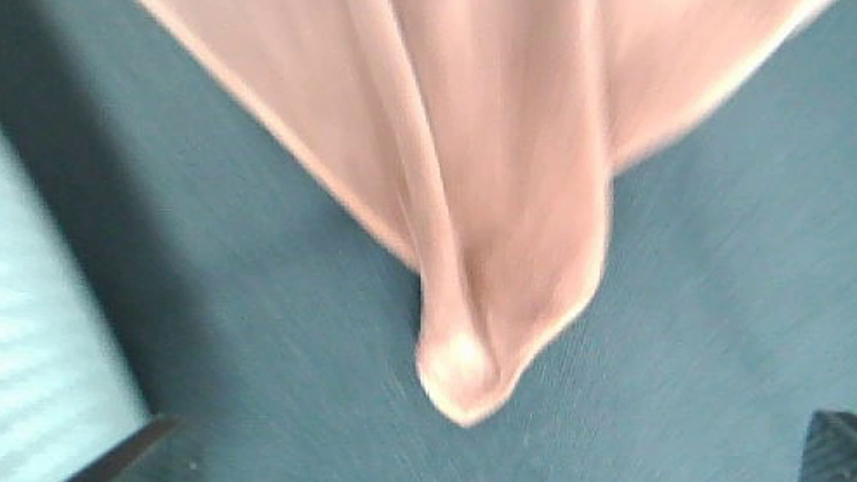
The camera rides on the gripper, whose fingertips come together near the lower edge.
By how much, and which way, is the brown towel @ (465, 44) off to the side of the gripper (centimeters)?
left by 1.2
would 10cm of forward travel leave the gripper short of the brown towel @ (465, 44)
Yes
